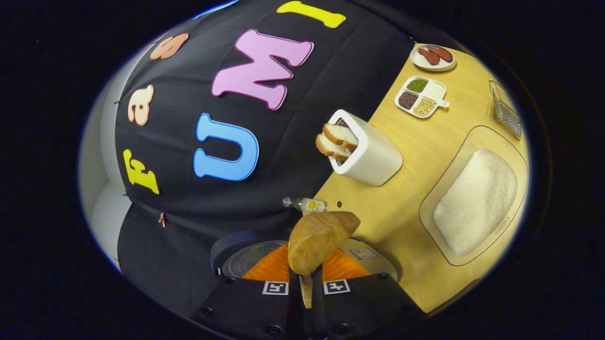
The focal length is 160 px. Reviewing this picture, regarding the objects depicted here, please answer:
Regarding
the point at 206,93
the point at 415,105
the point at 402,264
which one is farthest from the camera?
the point at 206,93

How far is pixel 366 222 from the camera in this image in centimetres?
41.1

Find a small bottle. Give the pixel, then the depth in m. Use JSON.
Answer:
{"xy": [306, 205], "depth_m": 0.571}

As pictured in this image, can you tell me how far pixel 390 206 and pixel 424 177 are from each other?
127 millimetres

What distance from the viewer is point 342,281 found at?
0.202 feet

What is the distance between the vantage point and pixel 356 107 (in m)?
0.552

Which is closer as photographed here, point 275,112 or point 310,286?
point 310,286

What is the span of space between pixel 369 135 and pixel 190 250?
1182 millimetres

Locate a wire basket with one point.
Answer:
(505,114)

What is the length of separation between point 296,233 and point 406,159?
0.379 m

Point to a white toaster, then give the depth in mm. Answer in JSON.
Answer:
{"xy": [374, 156], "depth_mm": 296}

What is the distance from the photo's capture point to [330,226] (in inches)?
3.58

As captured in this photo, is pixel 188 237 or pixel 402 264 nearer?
pixel 402 264

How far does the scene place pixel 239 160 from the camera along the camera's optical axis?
0.615m

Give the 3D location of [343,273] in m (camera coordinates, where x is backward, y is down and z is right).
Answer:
(-0.074, 0.072, 0.025)

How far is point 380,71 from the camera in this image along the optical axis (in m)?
0.447

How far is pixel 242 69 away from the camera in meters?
0.399

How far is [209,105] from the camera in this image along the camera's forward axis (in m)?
0.460

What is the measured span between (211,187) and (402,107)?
2.781 ft

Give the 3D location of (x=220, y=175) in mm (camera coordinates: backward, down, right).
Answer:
(-621, 9, -376)
